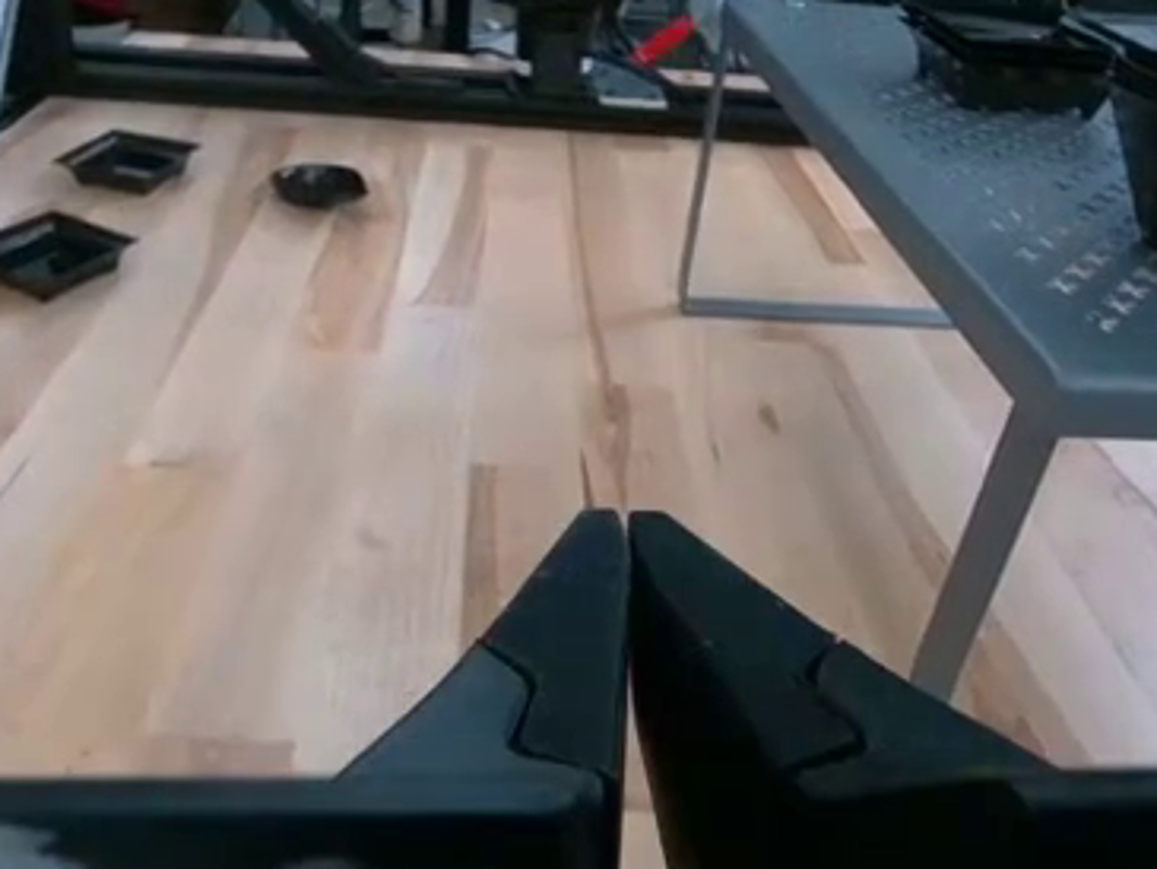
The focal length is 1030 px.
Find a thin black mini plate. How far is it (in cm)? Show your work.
Pixel: (128, 160)
Edges: (72, 152), (182, 170)
Size in pixels = sqrt((182 - 72)^2 + (170 - 152)^2) = 111 px
True size ≈ 7.0 cm
Depth = focal length * true size / size in pixels = 1030 * 7.0 / 111 = 65.0 cm
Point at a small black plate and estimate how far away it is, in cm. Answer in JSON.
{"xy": [52, 252], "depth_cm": 50.7}
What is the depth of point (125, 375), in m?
0.435
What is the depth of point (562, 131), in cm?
75.1
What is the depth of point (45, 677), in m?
0.297
